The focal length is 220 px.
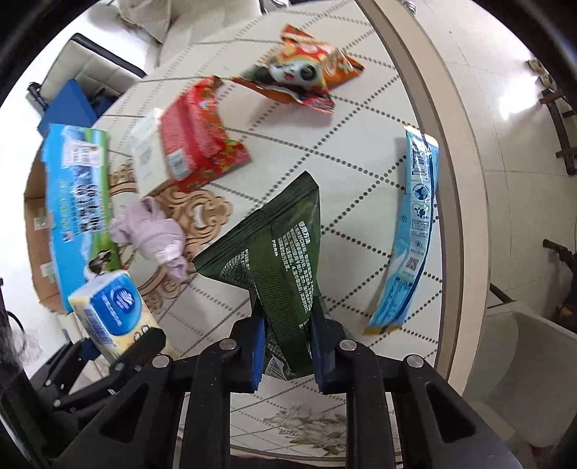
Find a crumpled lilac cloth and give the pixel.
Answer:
[151, 231]

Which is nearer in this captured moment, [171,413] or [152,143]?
[171,413]

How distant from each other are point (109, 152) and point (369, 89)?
360 millimetres

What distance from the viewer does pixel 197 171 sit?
19.9 centimetres

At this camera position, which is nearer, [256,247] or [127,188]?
[256,247]

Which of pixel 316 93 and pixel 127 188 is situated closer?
pixel 316 93

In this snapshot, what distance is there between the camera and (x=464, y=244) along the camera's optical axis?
15.0cm

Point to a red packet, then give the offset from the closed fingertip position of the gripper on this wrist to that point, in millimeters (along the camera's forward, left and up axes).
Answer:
[198, 137], offset (60, 89, 143)

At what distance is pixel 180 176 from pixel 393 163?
203mm

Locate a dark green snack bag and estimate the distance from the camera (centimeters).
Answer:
(277,260), 9.6 centimeters

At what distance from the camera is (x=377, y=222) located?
0.166m

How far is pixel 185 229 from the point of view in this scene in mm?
215

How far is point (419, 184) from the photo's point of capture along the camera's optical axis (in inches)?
5.83

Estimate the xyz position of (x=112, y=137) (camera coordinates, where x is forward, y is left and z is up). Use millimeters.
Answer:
(235, 272, 166)

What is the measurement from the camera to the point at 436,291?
0.160 meters

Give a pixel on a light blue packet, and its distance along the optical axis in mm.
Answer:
(411, 245), 159 mm

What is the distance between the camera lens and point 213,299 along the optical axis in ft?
0.719

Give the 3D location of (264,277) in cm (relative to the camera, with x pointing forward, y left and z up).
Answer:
(9.6, 1.0, -1.4)

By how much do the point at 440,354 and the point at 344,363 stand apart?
0.599 ft

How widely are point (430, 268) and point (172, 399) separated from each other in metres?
0.193

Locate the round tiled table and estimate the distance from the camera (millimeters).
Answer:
[324,152], 168 millimeters

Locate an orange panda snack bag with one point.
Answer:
[307,75]

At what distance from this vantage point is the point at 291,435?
233 millimetres
